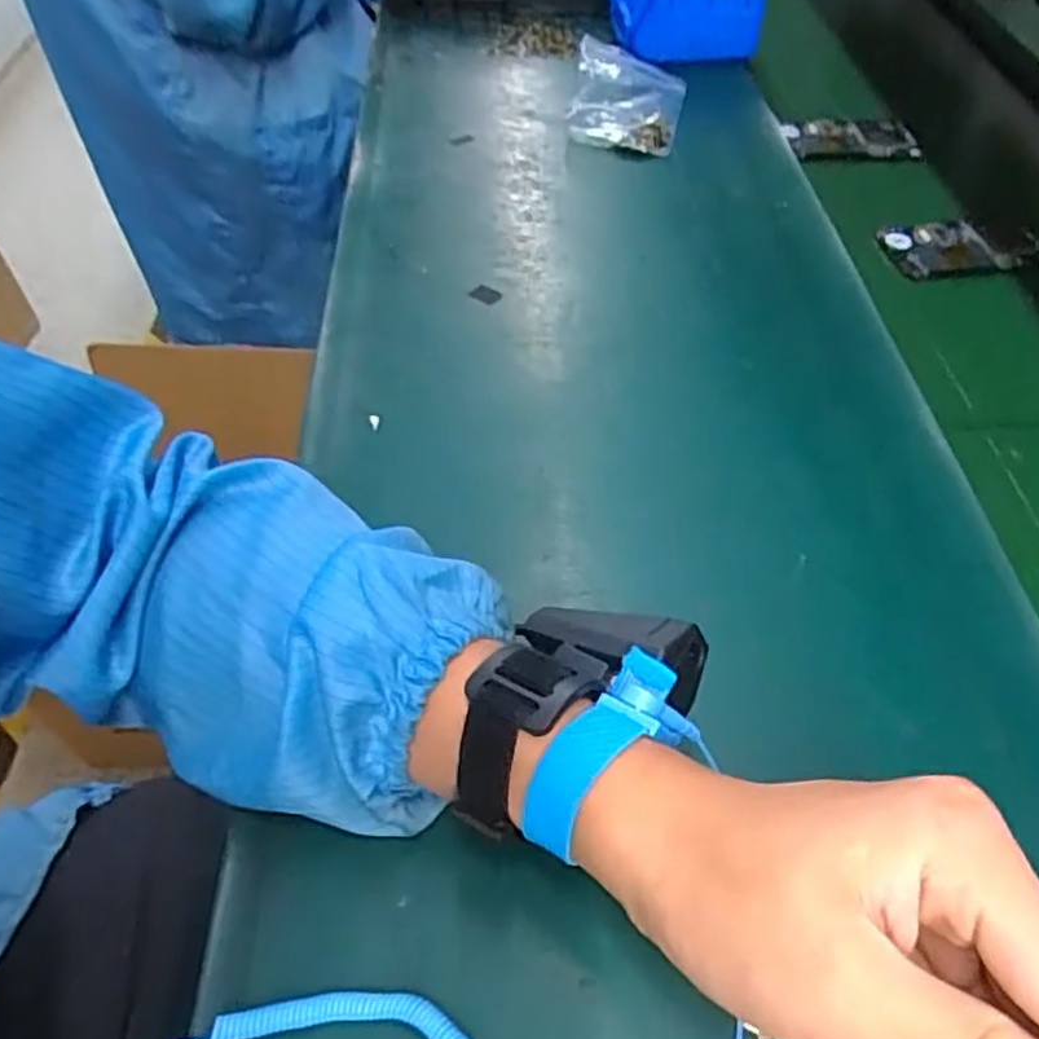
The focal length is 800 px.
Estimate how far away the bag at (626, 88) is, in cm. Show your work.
Endpoints: (577, 89), (680, 114)
Actual span ~ 9.0 cm
Span in pixels = sqrt((680 - 577)**2 + (114 - 89)**2) = 106 px
Distance from the camera = focal length * actual span / span in pixels = 800 * 9.0 / 106 = 67.9 cm
